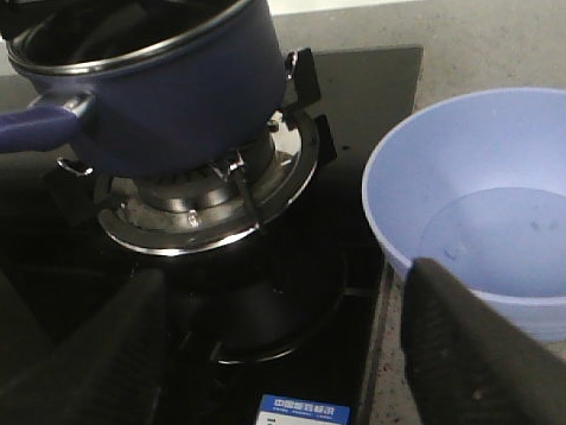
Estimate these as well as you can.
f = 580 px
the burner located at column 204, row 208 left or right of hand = Left
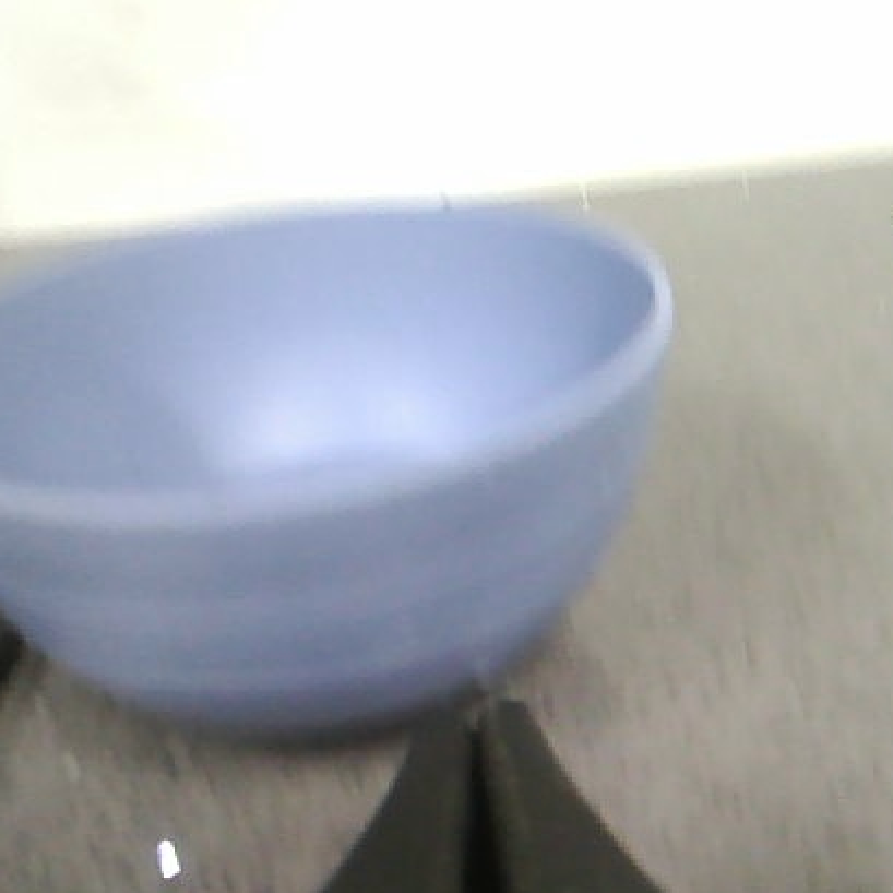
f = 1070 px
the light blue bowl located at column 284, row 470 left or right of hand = Left
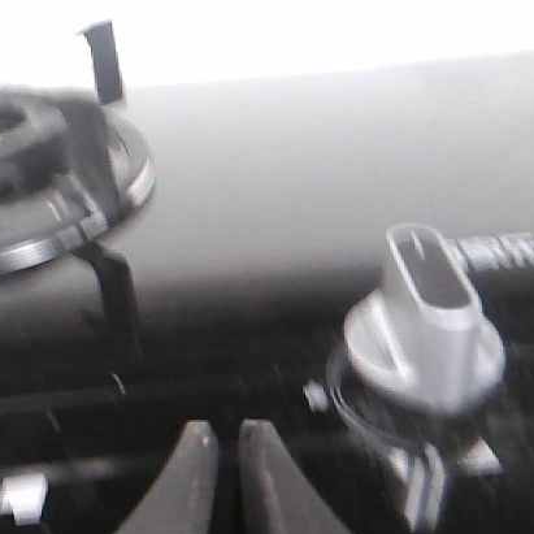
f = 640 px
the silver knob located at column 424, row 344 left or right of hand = Right
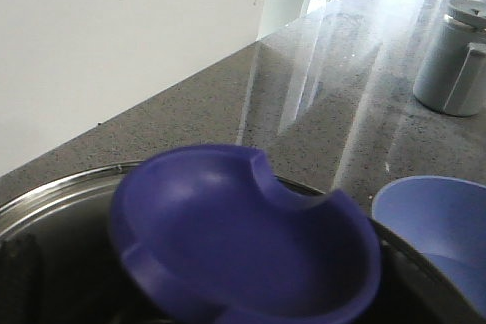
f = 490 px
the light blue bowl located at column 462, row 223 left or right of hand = Right
